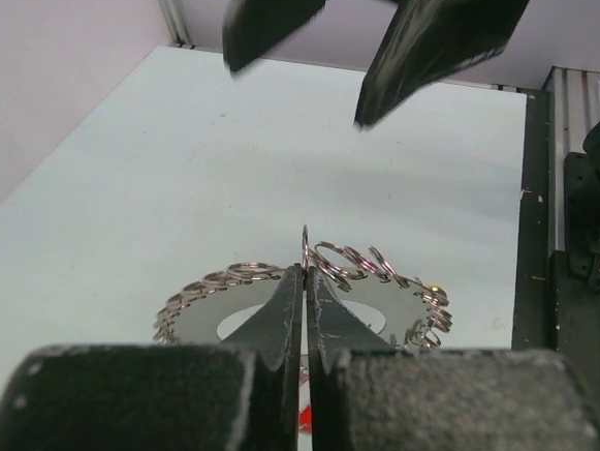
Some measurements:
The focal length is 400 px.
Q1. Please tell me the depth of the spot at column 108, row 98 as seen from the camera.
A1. 72.6 cm

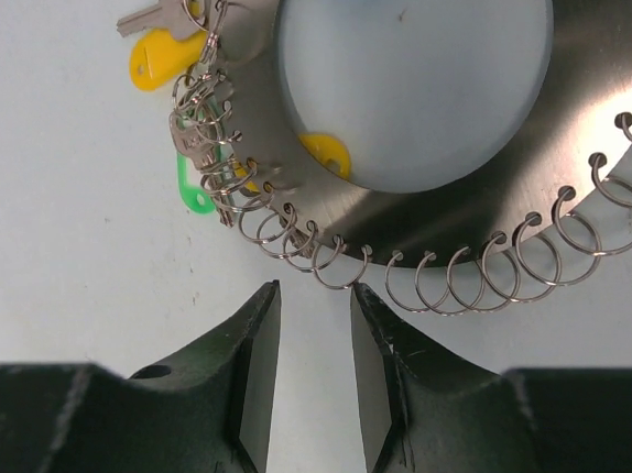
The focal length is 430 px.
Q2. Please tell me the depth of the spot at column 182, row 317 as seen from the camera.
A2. 22.5 cm

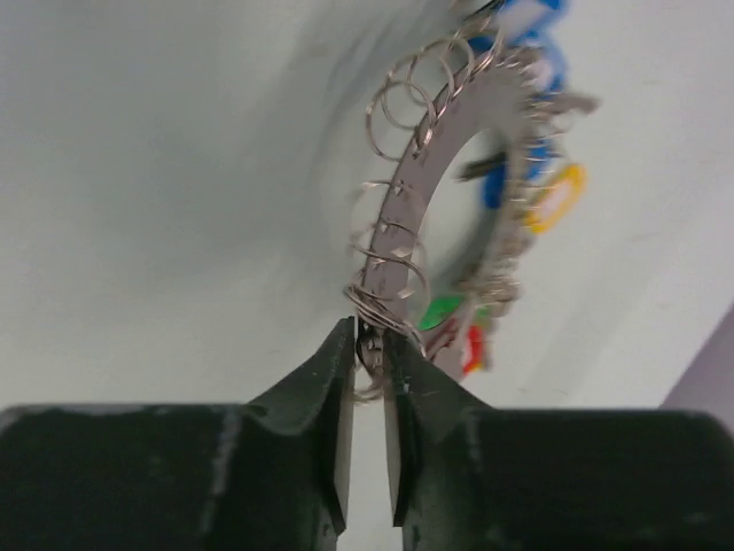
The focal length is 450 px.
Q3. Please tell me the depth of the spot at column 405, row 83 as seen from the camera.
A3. 17.7 cm

